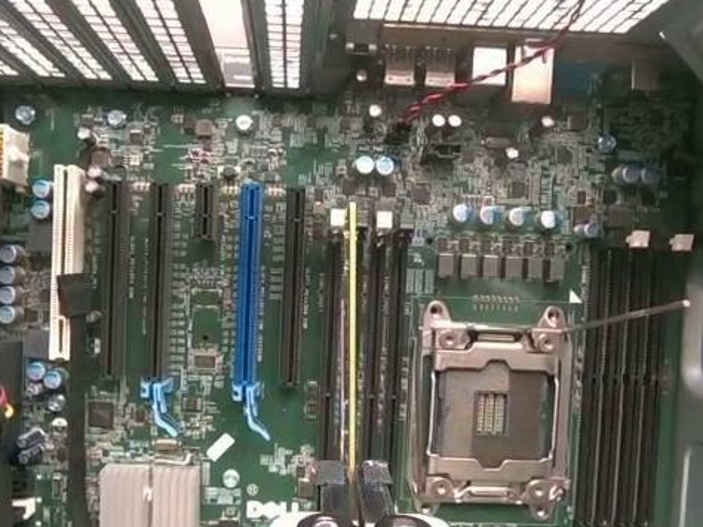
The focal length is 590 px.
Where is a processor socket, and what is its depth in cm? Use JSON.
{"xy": [490, 398], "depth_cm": 27.6}
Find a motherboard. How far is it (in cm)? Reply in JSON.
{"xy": [331, 279], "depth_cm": 27.3}
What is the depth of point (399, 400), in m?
0.277
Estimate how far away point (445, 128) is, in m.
0.268
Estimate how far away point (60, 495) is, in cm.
27.6
